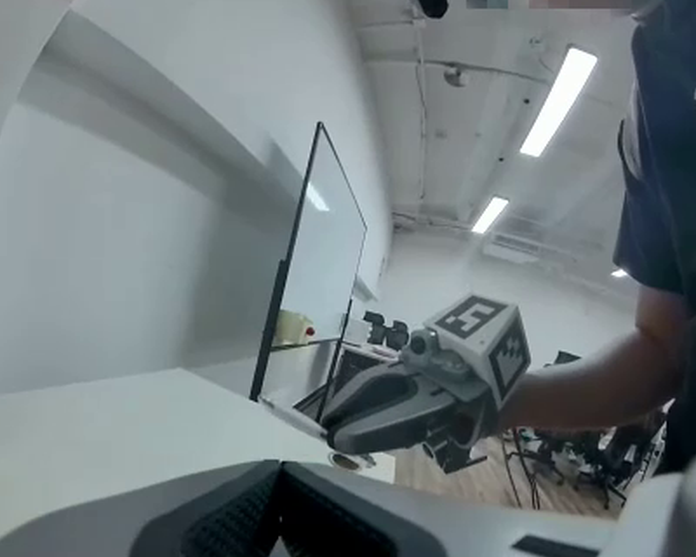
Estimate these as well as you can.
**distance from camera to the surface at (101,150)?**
Approx. 374 mm

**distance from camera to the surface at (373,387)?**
Approx. 234 mm

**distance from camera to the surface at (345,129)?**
Approx. 1479 mm

